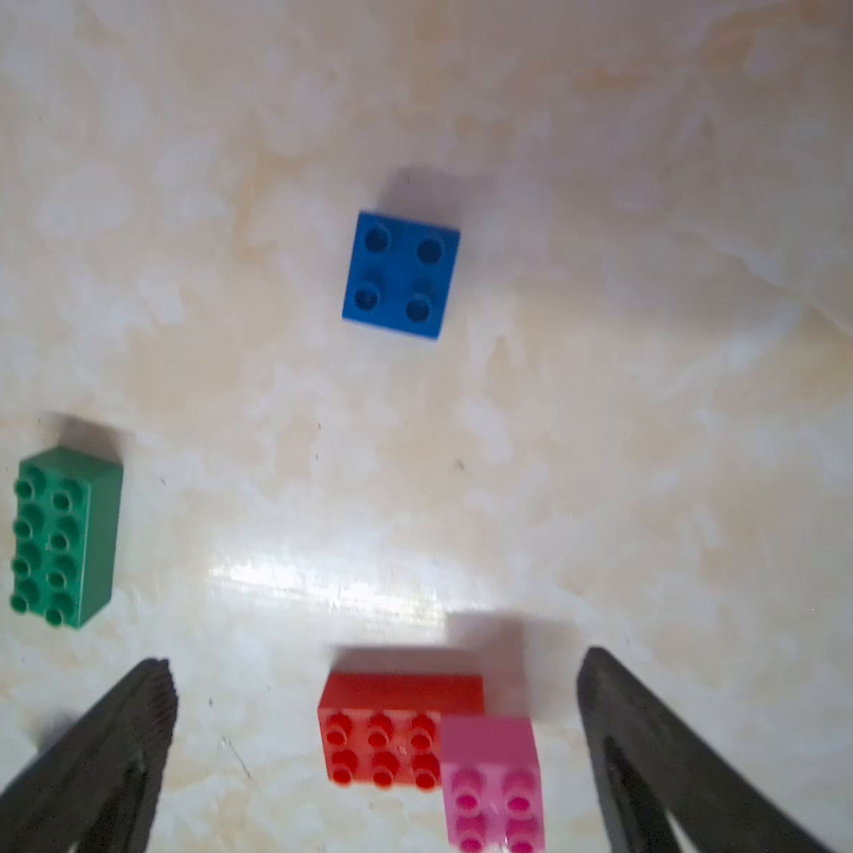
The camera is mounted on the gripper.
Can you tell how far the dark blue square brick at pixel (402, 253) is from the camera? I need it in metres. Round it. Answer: Its depth is about 0.15 m.
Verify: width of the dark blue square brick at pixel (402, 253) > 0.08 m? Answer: No
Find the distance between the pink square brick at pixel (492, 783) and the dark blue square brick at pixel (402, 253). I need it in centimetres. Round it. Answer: 16 cm
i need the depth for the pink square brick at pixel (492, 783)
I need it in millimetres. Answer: I'd say 159 mm.
